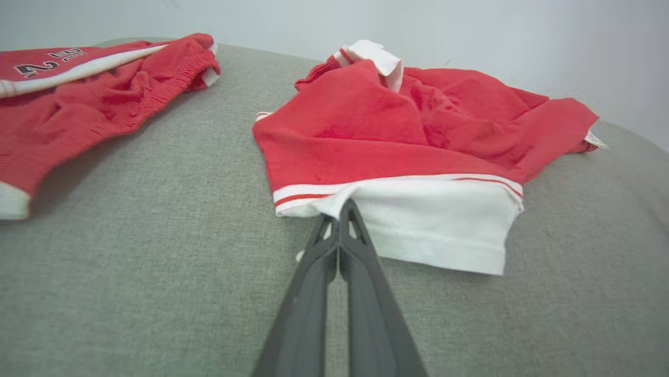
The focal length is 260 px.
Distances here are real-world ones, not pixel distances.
Q1. From point (177, 274), how far is point (386, 144)?
A1. It's about 14.3 cm.

Q2. What's nearer the camera in this picture, point (278, 89) or point (177, 274)?
A2. Going with point (177, 274).

Q3. Work out how far point (185, 251) is from the camera's viewpoint.
A3. The camera is 13.0 cm from point (185, 251).

Q4. Which object, point (212, 64) or point (477, 343), has more distance to the camera?
A4. Point (212, 64) sits farther back.

